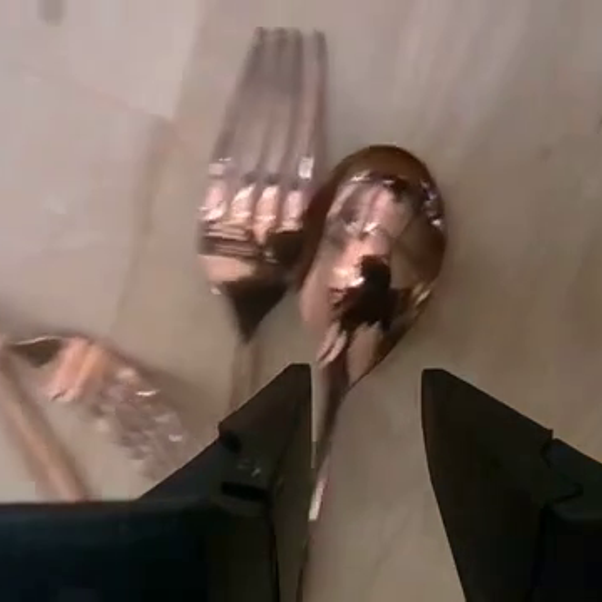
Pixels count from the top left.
Suppose the fork at (266, 184) is dragged straight away from the spoon at (370, 251). Which way does it move in the camera's view, left or right?

left

If the fork at (266, 184) is dragged toward the spoon at (370, 251), which side of the fork at (266, 184) leads, right or left?

right

